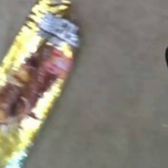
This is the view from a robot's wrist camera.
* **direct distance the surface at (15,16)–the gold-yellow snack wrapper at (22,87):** 7.6 centimetres.
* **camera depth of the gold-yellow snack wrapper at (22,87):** 25.3 centimetres.
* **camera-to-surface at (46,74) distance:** 25.0 centimetres.
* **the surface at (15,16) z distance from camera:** 28.2 centimetres.
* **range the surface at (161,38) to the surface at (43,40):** 12.7 centimetres.
